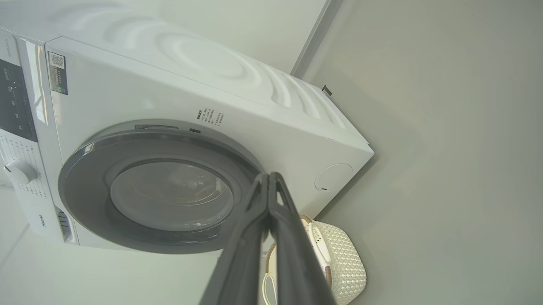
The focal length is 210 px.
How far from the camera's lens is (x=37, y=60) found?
0.20 metres

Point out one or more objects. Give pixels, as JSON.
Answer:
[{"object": "dark panel", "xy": [12, 105]}]
